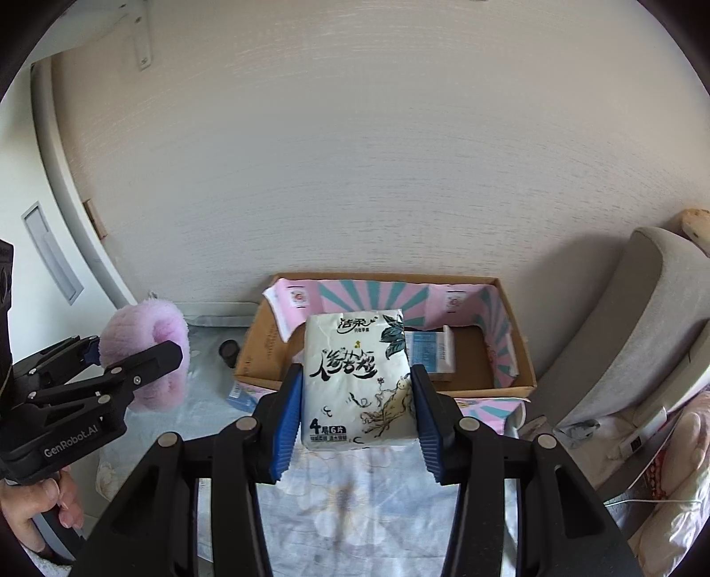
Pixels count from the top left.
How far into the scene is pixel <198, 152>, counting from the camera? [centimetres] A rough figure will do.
26
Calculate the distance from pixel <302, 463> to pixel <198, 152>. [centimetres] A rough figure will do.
40
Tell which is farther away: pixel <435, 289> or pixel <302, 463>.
pixel <435, 289>
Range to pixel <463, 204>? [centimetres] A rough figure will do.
28
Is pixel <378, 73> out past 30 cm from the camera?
No
